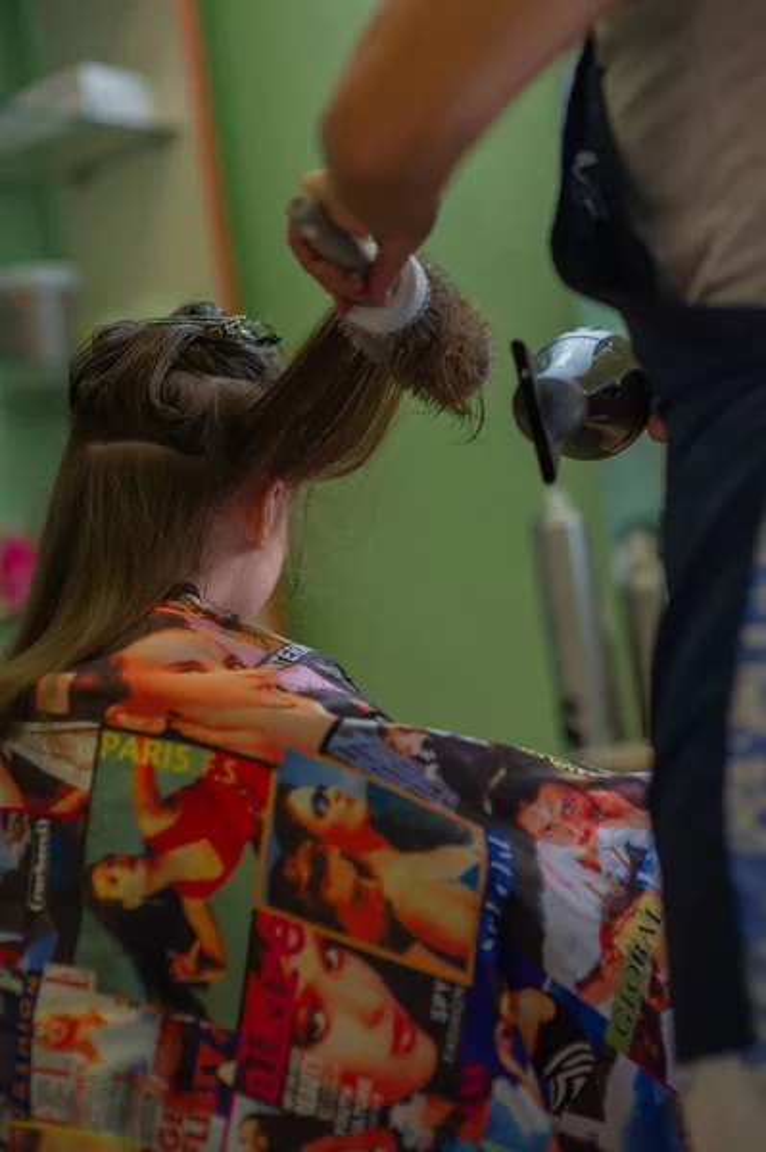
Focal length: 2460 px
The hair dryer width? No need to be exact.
0.1 m
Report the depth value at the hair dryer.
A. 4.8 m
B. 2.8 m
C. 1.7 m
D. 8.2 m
C
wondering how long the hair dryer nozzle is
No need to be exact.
0.1 m
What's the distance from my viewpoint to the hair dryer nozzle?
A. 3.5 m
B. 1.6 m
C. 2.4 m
B
